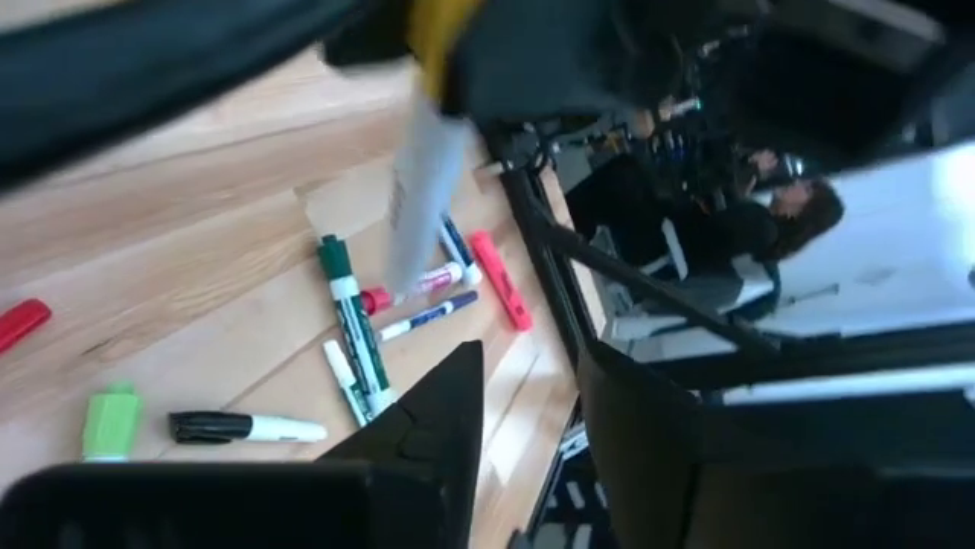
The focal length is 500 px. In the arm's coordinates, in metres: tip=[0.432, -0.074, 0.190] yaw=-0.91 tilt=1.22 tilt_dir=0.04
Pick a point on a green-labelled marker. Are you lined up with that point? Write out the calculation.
Green-labelled marker: at (113, 404)
Where the gripper would land if lowered straight down: (129, 452)
Offset right in the image ≈ -0.011 m
Offset up in the image ≈ 0.017 m
Image right, in the arm's axes = (cos(yaw), sin(yaw)) = (cos(-0.91), sin(-0.91)) = (0.614, -0.790)
Image up, in the arm's axes = (-sin(yaw), cos(yaw)) = (0.790, 0.614)
Move = offset right * image right + offset up * image up = -0.011 * (0.614, -0.790) + 0.017 * (0.790, 0.614) = (0.007, 0.019) m
Target = tip + move = (0.432, -0.074) + (0.007, 0.019) = (0.439, -0.055) m
Distance to move = sqrt(0.007^2 + 0.019^2) = 0.02025 m
Lined up (within 0.02 m)? 0.02025 >= 0.02, so no
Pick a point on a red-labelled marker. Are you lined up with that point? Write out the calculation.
Red-labelled marker: at (482, 244)
Where the gripper would land if lowered straight down: (129, 452)
Offset right in the image ≈ 0.241 m
Offset up in the image ≈ 0.234 m
Image right, in the arm's axes = (cos(yaw), sin(yaw)) = (cos(-0.91), sin(-0.91)) = (0.614, -0.790)
Image up, in the arm's axes = (-sin(yaw), cos(yaw)) = (0.790, 0.614)
Move = offset right * image right + offset up * image up = 0.241 * (0.614, -0.790) + 0.234 * (0.790, 0.614) = (0.333, -0.047) m
Target = tip + move = (0.432, -0.074) + (0.333, -0.047) = (0.765, -0.121) m
Distance to move = sqrt(0.333^2 + (-0.047)^2) = 0.336 m
Lined up (within 0.02 m)? 0.336 >= 0.02, so no
